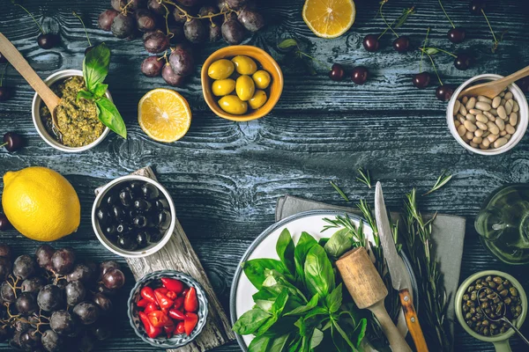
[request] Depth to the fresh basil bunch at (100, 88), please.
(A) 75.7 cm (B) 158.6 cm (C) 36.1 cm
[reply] (A)
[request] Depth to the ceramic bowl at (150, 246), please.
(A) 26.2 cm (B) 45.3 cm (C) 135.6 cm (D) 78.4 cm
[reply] (D)
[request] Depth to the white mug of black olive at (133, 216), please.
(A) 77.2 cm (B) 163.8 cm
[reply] (A)
